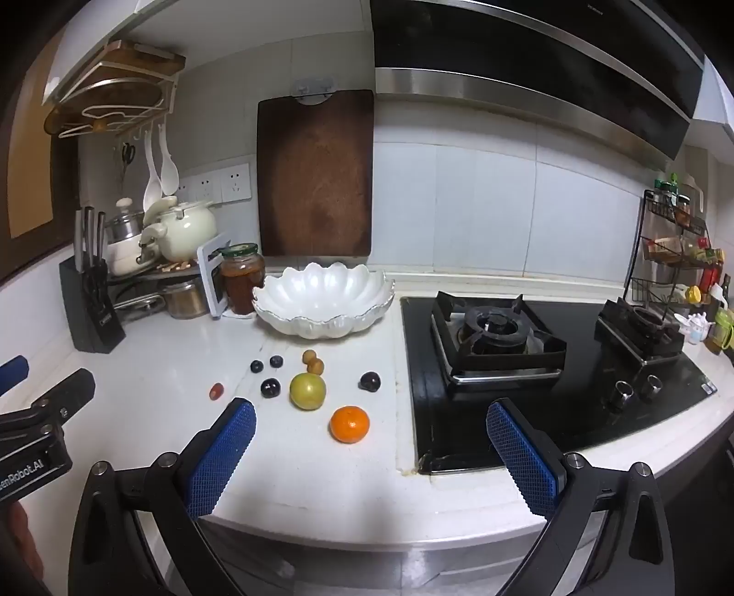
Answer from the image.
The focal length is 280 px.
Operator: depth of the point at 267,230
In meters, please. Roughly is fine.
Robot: 0.62 metres
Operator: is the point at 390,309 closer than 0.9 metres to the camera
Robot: Yes
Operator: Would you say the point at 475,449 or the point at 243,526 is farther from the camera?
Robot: The point at 475,449
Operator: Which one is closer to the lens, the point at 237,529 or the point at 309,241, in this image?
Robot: The point at 237,529
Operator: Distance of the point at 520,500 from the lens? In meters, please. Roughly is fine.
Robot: 0.22 metres
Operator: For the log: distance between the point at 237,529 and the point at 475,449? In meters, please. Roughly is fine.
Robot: 0.28 metres
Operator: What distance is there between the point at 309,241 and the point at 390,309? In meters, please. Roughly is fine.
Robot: 0.24 metres
